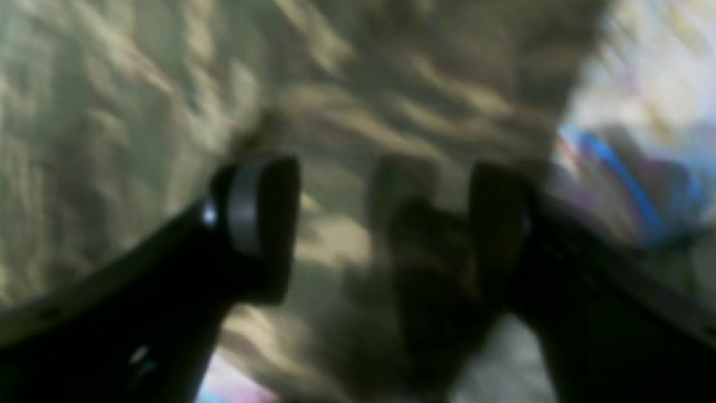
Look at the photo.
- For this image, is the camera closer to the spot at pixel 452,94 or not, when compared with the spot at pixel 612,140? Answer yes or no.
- no
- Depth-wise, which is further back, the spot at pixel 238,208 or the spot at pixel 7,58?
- the spot at pixel 7,58
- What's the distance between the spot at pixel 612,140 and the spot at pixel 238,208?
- approx. 14.0 cm
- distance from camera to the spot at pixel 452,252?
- approx. 15.9 cm
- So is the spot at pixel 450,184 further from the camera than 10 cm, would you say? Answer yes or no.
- yes
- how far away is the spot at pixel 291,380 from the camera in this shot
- approx. 18.5 cm
